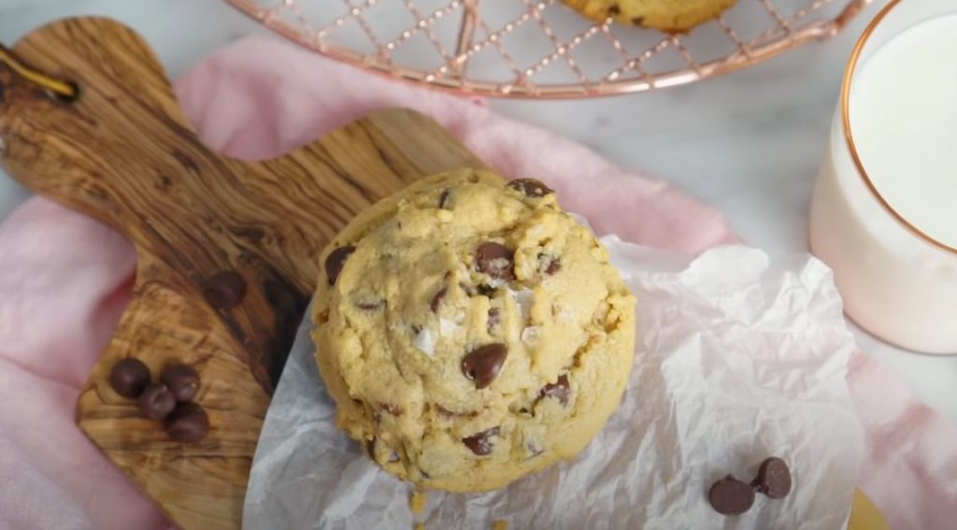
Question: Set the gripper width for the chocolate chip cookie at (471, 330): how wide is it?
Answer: About 85 millimeters, judging by the image.

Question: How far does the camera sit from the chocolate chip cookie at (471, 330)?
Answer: 427 millimeters or so.

